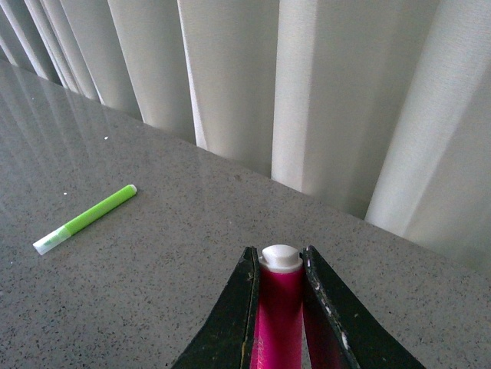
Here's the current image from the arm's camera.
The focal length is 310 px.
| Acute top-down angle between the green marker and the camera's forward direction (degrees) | 42° |
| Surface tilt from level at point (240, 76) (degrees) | 86° |
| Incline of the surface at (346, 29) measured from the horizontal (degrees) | 87° |
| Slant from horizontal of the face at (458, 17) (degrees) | 87° |
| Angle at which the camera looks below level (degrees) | 40° |
